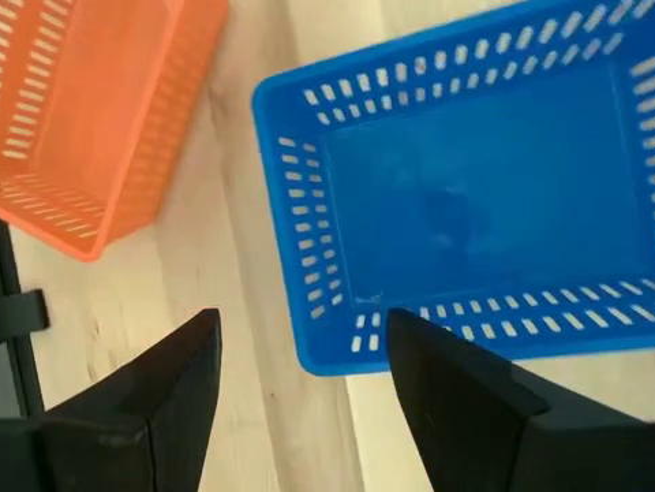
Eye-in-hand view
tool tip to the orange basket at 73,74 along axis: 0.180 m
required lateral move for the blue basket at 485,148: right
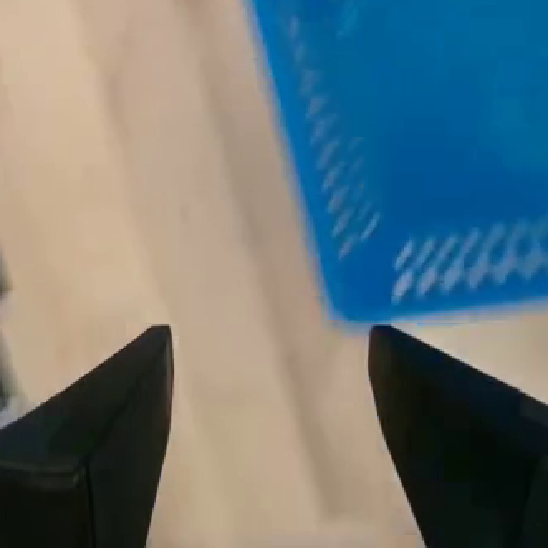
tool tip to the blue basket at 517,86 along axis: 0.085 m
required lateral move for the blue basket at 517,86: right
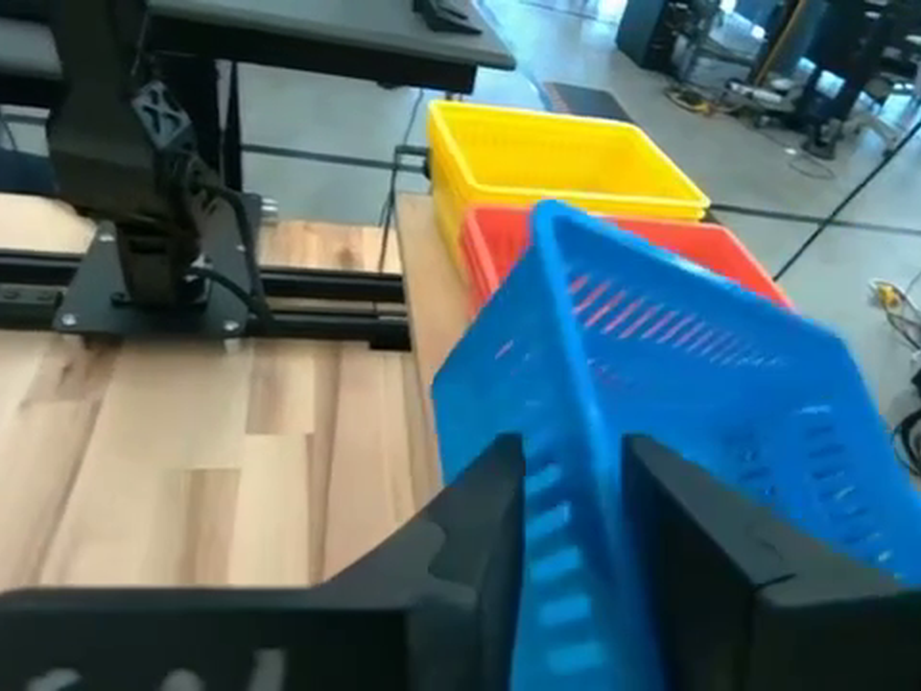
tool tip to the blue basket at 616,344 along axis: 0.085 m
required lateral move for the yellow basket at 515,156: left
